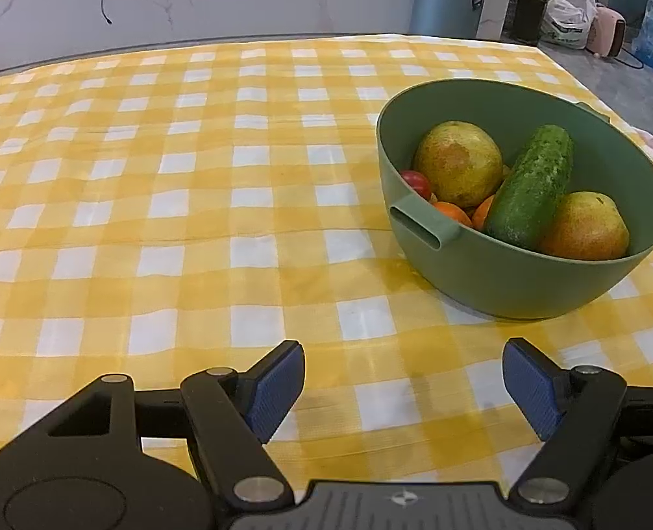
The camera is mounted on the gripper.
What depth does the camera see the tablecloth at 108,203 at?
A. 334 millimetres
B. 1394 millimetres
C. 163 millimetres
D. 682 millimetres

A

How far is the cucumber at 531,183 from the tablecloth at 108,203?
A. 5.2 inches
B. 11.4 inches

B

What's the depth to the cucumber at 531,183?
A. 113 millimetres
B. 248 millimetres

B

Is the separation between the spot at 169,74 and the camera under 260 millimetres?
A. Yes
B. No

B

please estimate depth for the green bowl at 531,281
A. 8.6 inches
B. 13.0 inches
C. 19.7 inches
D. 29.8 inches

A

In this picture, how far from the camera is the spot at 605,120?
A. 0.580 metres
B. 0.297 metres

B

